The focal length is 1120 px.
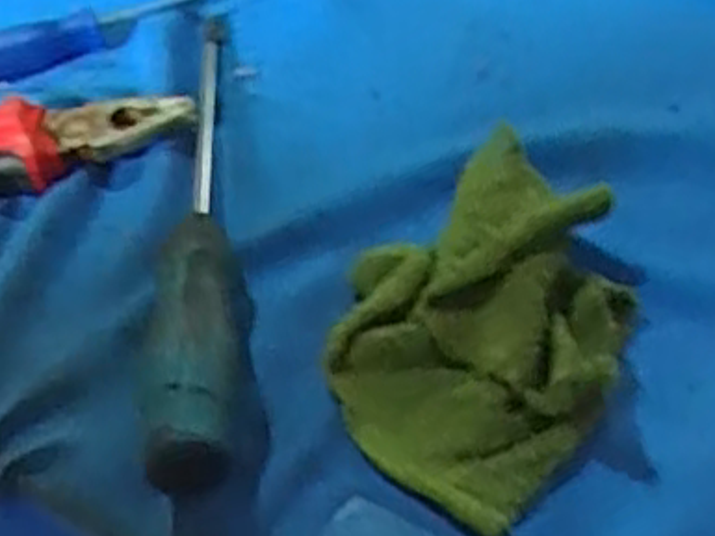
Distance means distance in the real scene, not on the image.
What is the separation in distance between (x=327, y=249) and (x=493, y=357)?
0.273 ft

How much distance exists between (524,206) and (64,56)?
21.6 cm

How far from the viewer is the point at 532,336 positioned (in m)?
0.36

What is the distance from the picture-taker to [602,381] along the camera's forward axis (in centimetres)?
33.6

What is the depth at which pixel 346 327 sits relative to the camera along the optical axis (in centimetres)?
36.8

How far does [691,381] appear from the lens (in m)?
0.35

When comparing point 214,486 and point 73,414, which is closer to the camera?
point 214,486

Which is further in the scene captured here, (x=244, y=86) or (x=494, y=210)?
(x=244, y=86)

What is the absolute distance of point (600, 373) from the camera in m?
0.34

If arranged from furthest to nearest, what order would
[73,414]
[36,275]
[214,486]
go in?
1. [36,275]
2. [73,414]
3. [214,486]

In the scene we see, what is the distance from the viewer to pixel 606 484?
332mm

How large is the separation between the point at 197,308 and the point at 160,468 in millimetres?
57

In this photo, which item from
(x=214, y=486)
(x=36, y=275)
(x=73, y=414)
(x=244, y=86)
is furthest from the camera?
(x=244, y=86)

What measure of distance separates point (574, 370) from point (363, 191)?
121 millimetres

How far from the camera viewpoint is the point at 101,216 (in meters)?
0.43

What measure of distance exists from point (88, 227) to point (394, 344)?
0.14 metres

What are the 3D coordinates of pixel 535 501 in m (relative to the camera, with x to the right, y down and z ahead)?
(0.053, 0.069, 0.330)

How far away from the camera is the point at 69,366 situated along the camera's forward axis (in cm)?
36.7

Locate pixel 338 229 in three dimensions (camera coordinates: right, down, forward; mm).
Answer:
(-7, -14, 415)

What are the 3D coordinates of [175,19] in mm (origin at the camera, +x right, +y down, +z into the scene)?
(-85, -116, 526)

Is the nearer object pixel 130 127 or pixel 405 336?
pixel 405 336

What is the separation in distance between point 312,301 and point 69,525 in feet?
0.35

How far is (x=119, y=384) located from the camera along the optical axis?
355mm
